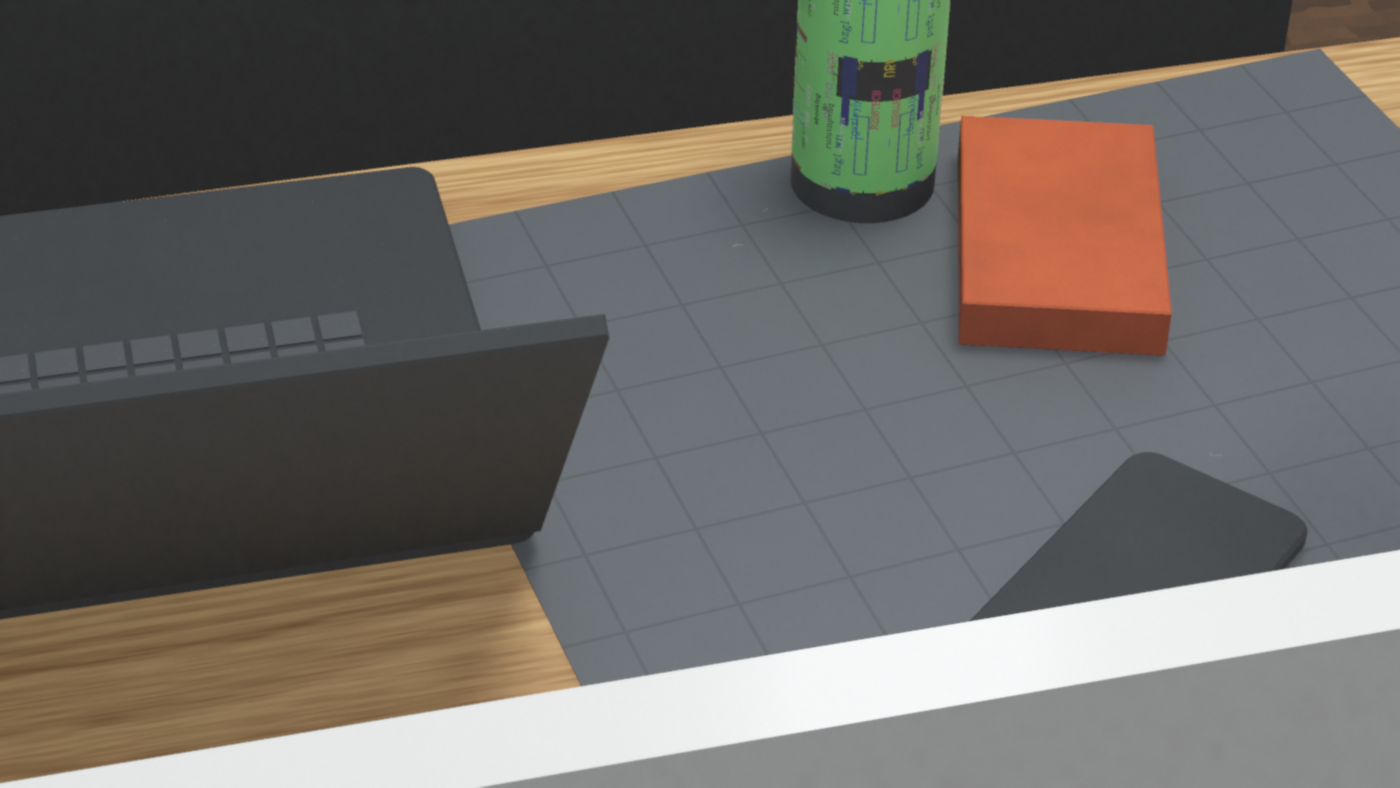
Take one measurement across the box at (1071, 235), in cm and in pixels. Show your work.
True size ≈ 8.7 cm
Edges: (958, 230), (1164, 240)
Apparent size = sqrt((1164 - 958)^2 + (240 - 230)^2) = 206 px
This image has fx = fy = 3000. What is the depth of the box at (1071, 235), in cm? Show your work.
Distance from the camera = focal length * true size / apparent size = 3000 * 8.7 / 206 = 126.7 cm
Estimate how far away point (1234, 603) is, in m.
0.560
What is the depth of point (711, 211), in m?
1.313
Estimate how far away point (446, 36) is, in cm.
165.5
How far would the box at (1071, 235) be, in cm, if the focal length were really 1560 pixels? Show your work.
Distance from the camera = focal length * true size / apparent size = 1560 * 8.7 / 206 = 65.9 cm
